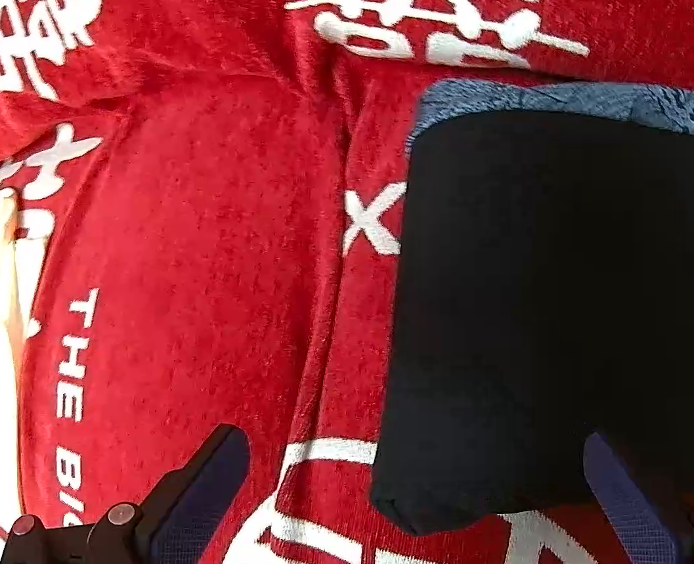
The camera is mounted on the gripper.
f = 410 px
Prompt: Looking at this photo, what's the depth of point (155, 242)?
(A) 269 mm
(B) 408 mm
Response: (A)

Prompt: point (538, 225) vs point (468, 106), which is further away
(A) point (538, 225)
(B) point (468, 106)
Response: (B)

Prompt: Along the viewing direction, how far away is point (488, 547)?
(A) 162 mm
(B) 67 mm
(C) 104 mm
Response: (A)

Prompt: Tell me the distance between the camera and point (345, 101).
(A) 139 mm
(B) 275 mm
Response: (B)

Prompt: Does the camera see point (610, 27) from a shorter distance than point (168, 24)?
(A) Yes
(B) No
Response: (A)

Prompt: Point (345, 101) and point (488, 547): distance?
(A) 647 mm
(B) 297 mm
(C) 438 mm
(D) 201 mm
Response: (B)

Prompt: Estimate how far point (168, 24) lies from point (468, 106) in the physical scene.
(A) 204 mm
(B) 435 mm
Response: (A)

